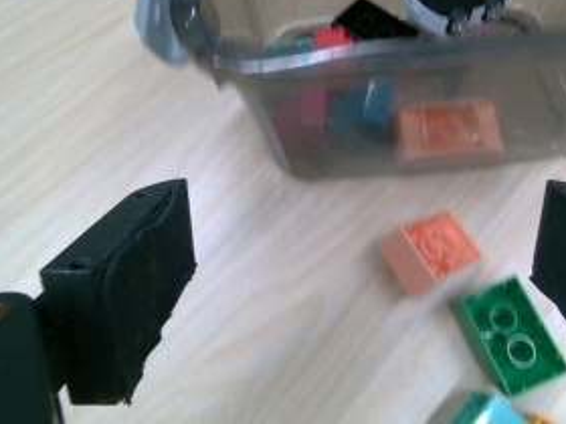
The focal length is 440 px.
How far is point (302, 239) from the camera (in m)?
0.25
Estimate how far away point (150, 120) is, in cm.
28.6
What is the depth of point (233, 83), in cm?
14.7
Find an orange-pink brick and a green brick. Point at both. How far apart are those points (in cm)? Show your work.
Orange-pink brick: pixel (429, 251), depth ≈ 22.7 cm
Green brick: pixel (512, 334), depth ≈ 21.6 cm
Offset in the image plane ≈ 5.5 cm
Depth offset = 22.7 − 21.6 = 1.1 cm
Distance = √(offset in the image plane² + depth offset²) = √(5.5² + 1.1²) = 5.6 cm
